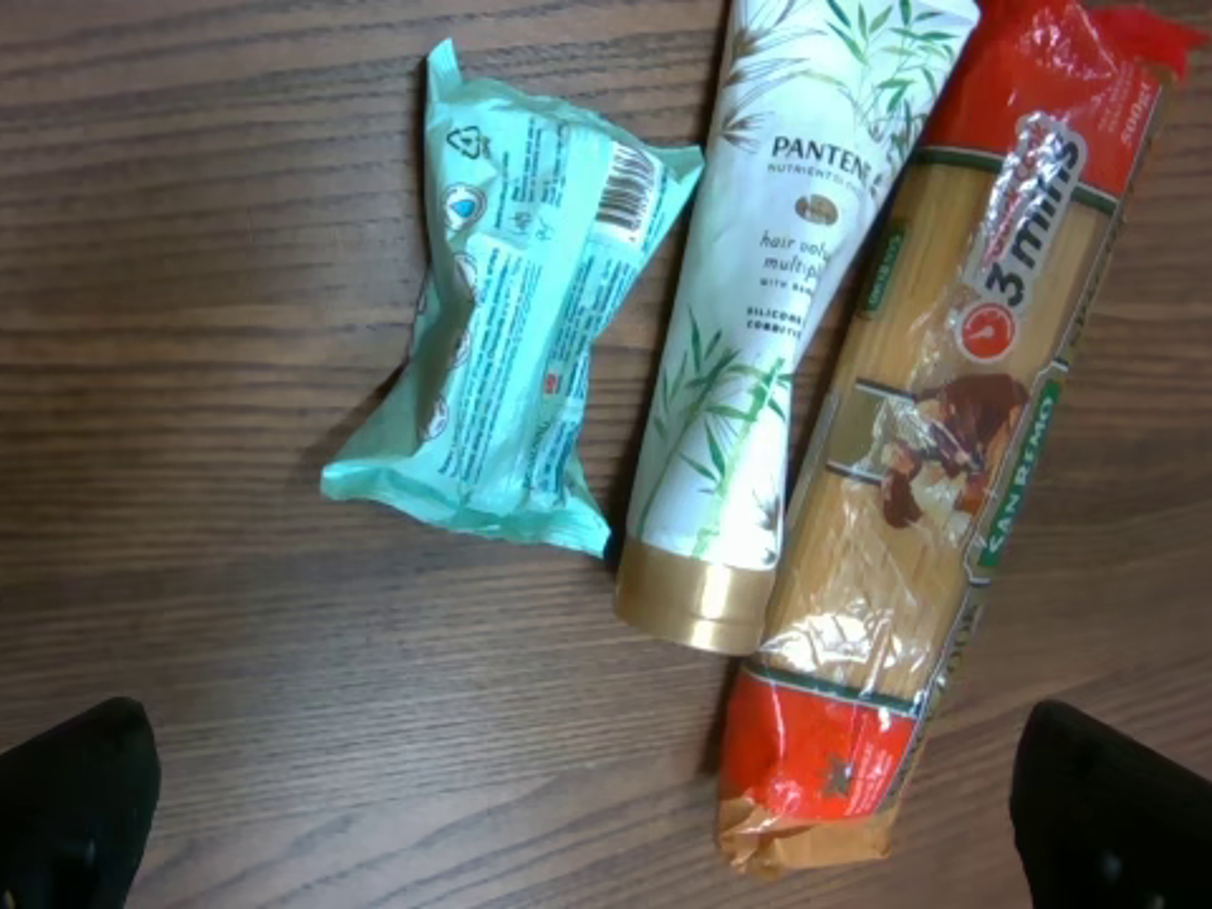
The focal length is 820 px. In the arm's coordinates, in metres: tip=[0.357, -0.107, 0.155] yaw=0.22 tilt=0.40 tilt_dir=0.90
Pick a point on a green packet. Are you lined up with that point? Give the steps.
Green packet: pixel (554, 200)
Spot straight below the gripper: (415, 486)
Error right in the picture ≈ 0.038 m
Error up in the picture ≈ 0.073 m
Picture right, in the arm's axes = (cos(yaw), sin(yaw)) = (cos(0.22), sin(0.22)) = (0.976, 0.218)
Picture up, in the arm's axes = (-sin(yaw), cos(yaw)) = (-0.218, 0.976)
Move = error right * picture right + error up * picture up = 0.038 * (0.976, 0.218) + 0.073 * (-0.218, 0.976) = (0.021, 0.080) m
Goal = tip + move = (0.357, -0.107) + (0.021, 0.080) = (0.378, -0.027) m
Distance to move = sqrt(0.021^2 + 0.080^2) = 0.083 m
Lined up (within 0.02 m)? 0.083 >= 0.02, so no
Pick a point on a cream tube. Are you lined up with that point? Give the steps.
Cream tube: pixel (834, 66)
Spot straight below the gripper: (415, 486)
Error right in the picture ≈ 0.122 m
Error up in the picture ≈ 0.114 m
Picture right, in the arm's axes = (cos(yaw), sin(yaw)) = (cos(0.22), sin(0.22)) = (0.976, 0.218)
Picture up, in the arm's axes = (-sin(yaw), cos(yaw)) = (-0.218, 0.976)
Move = error right * picture right + error up * picture up = 0.122 * (0.976, 0.218) + 0.114 * (-0.218, 0.976) = (0.094, 0.138) m
Goal = tip + move = (0.357, -0.107) + (0.094, 0.138) = (0.451, 0.031) m
Distance to move = sqrt(0.094^2 + 0.138^2) = 0.167 m
Lined up (within 0.02 m)? 0.167 >= 0.02, so no
